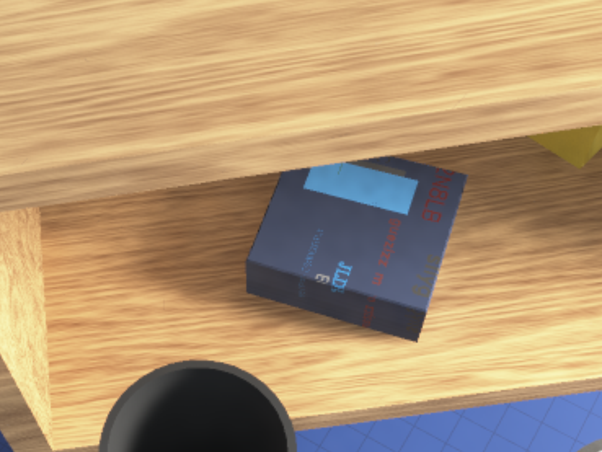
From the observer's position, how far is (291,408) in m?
0.421

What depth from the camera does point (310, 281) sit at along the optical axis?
42.4 cm

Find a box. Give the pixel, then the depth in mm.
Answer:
(358,242), 433 mm

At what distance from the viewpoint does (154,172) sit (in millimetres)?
255

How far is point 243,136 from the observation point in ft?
0.826

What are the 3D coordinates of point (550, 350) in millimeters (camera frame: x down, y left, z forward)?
(55, -107, 442)

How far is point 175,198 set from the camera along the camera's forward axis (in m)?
0.480

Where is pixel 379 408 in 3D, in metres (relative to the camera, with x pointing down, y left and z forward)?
(0.079, -0.034, 0.426)

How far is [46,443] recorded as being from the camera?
39.6 centimetres

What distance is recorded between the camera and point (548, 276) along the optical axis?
18.19 inches

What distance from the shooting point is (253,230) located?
1.544 feet
